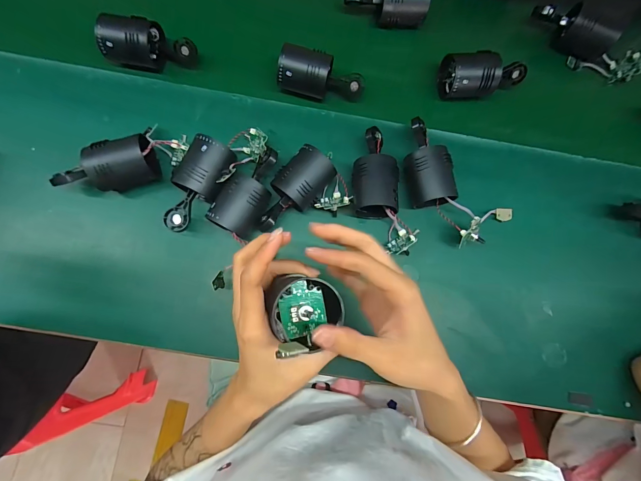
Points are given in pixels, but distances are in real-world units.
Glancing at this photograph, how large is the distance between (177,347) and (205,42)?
2.041 ft

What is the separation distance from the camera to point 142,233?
399 mm

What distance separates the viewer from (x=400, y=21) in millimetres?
459

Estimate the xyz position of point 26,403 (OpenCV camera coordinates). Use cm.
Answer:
(-49.9, 27.6, 53.2)

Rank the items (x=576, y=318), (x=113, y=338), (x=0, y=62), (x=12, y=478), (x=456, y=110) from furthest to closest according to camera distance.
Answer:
(x=12, y=478) → (x=456, y=110) → (x=576, y=318) → (x=0, y=62) → (x=113, y=338)

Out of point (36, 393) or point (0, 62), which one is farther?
point (36, 393)

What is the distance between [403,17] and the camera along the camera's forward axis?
1.487 feet

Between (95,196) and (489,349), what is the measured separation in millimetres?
541

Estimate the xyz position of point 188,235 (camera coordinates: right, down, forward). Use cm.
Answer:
(-17.1, -0.7, 40.5)

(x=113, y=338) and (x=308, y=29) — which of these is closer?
(x=113, y=338)

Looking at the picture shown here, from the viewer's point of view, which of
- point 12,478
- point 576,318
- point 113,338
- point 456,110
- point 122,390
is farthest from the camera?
point 12,478

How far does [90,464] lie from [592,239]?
4.844ft

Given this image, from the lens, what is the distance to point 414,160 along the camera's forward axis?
1.287 ft

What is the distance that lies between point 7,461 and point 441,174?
153.9cm

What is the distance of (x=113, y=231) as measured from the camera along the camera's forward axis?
0.396 metres

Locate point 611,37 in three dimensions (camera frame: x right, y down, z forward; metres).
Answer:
(0.426, -0.298, 0.458)

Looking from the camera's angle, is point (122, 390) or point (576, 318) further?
point (122, 390)

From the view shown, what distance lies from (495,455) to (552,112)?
1.896 ft

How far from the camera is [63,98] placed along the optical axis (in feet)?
1.387

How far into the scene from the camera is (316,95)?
0.430 m

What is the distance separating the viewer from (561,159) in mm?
449

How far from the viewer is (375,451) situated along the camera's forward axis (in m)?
0.261

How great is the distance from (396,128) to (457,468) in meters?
0.382
